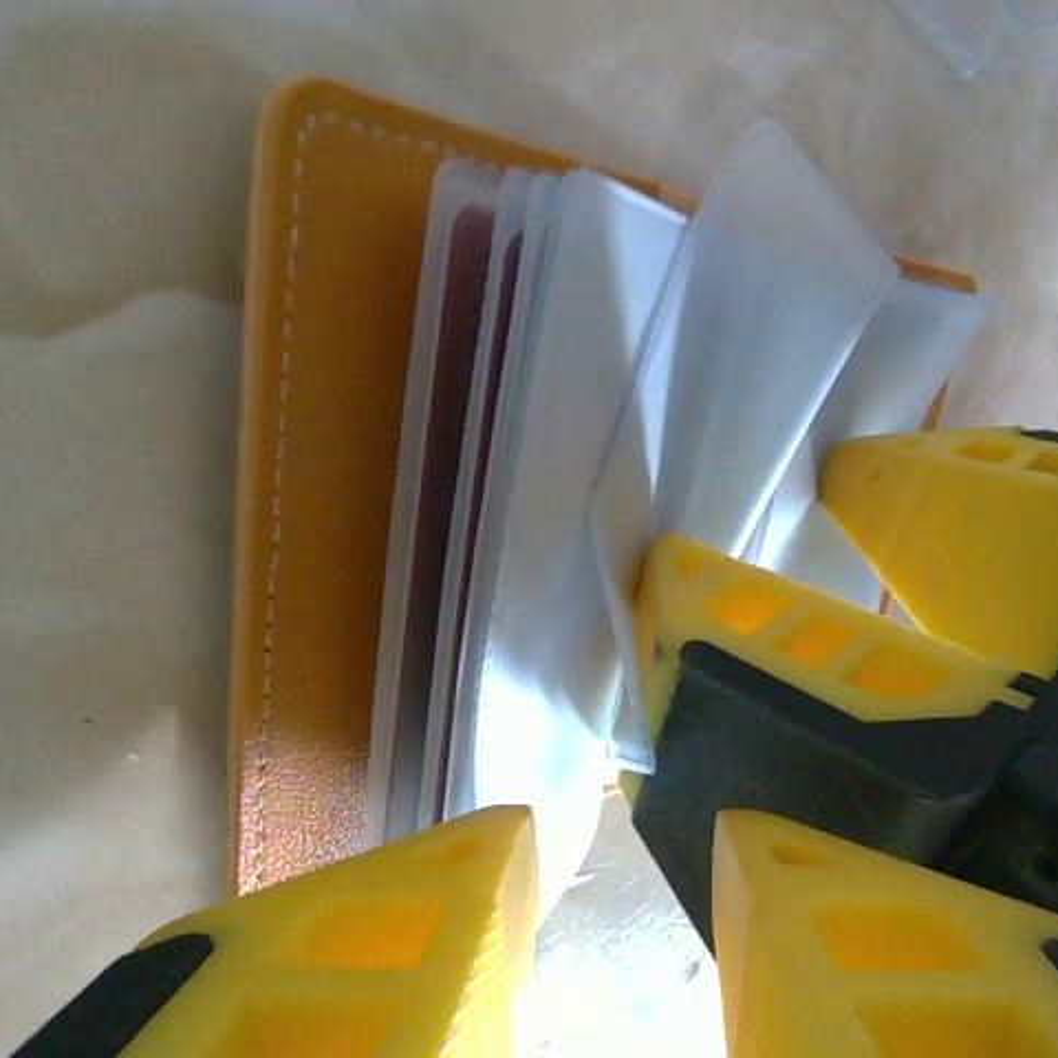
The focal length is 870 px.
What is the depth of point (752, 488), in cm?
14.7
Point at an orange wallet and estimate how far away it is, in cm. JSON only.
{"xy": [347, 159], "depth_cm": 8.7}
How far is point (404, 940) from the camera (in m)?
0.071
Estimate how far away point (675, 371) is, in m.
0.125
